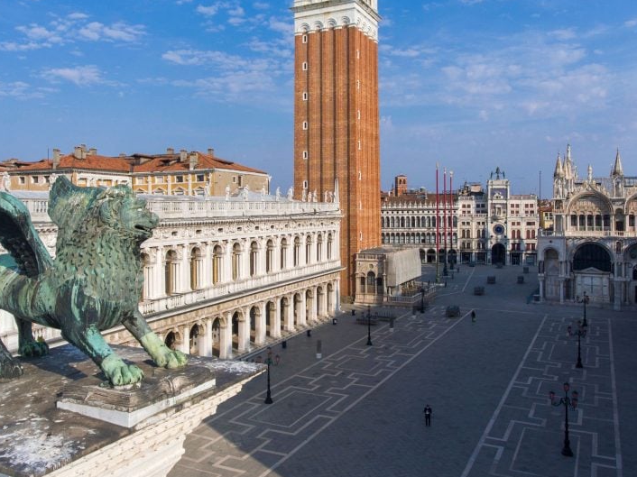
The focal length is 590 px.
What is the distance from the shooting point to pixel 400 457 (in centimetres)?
2411

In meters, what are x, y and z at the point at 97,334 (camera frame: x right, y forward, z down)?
(-3.60, 9.71, 1.55)

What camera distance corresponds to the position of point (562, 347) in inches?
1685

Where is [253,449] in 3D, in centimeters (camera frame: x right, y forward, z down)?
(-267, 2491, 872)

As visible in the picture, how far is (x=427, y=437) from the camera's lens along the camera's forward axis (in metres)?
26.1

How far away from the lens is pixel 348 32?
57579 mm

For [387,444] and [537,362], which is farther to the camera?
[537,362]

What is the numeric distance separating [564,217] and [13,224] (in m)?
59.6

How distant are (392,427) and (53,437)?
2096cm

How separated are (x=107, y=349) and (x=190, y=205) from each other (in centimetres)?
2713

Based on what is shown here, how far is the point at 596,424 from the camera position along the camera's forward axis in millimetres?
27828

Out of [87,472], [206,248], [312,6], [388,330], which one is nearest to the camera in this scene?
[87,472]

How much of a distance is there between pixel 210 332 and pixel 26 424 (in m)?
29.2

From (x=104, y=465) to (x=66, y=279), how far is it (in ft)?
9.82

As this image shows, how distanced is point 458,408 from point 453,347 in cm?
1335

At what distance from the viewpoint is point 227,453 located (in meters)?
24.6

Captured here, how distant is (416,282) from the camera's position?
6907 cm

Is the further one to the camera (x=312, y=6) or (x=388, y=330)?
(x=312, y=6)

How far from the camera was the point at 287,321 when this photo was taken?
1870 inches

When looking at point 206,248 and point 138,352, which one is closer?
point 138,352

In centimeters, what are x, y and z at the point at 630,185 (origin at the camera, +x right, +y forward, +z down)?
(3185, 5995, -547)

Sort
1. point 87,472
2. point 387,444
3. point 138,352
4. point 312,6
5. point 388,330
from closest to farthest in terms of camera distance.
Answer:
point 87,472 → point 138,352 → point 387,444 → point 388,330 → point 312,6

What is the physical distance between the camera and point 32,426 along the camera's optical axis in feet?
28.7
